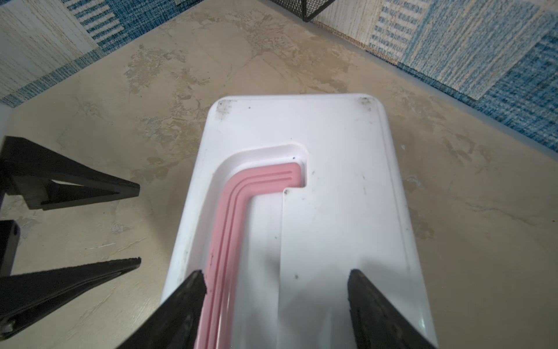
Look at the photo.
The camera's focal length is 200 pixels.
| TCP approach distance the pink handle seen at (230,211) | 4cm |
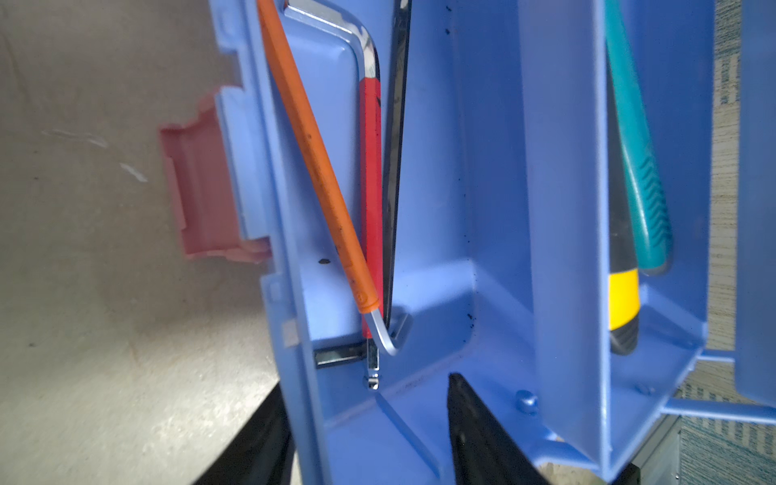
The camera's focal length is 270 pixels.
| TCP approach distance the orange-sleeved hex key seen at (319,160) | 6cm |
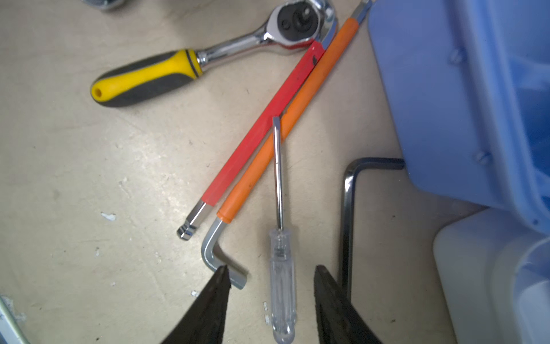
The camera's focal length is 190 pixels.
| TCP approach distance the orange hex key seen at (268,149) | 6cm |
